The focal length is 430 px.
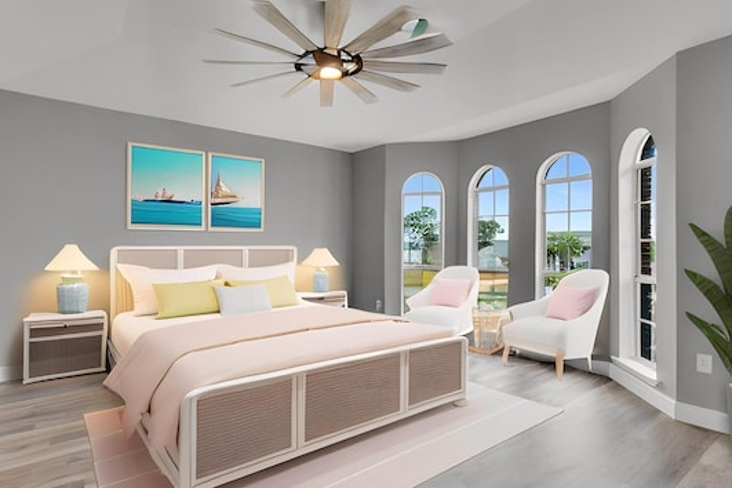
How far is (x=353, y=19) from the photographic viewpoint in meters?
2.50

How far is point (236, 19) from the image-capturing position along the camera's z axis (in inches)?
97.0

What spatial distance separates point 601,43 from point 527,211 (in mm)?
2260

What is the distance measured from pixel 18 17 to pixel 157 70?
907mm

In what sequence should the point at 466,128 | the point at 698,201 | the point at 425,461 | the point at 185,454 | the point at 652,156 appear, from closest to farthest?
the point at 185,454
the point at 425,461
the point at 698,201
the point at 652,156
the point at 466,128

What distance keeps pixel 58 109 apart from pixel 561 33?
4.18m

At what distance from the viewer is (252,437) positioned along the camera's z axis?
215 cm

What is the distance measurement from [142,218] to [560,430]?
4.08 metres

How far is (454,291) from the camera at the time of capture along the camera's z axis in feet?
16.0

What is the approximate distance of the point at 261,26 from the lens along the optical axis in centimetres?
253

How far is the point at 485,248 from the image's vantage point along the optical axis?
547 cm

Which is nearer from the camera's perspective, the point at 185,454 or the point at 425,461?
the point at 185,454

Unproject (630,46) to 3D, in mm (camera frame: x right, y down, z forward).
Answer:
(1733, -1300, 2911)

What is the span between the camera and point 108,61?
9.99 ft

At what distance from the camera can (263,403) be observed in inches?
86.1

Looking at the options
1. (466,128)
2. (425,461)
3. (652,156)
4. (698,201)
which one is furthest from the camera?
(466,128)

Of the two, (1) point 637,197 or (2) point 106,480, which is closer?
(2) point 106,480

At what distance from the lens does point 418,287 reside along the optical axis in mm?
5888

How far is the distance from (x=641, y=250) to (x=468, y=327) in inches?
70.6

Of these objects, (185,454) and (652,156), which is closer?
(185,454)

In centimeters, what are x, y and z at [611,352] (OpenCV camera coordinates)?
(222, 98, 404)

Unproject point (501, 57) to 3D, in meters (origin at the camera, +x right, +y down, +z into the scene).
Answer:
(0.94, -1.31, 3.06)

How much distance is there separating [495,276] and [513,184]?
114cm
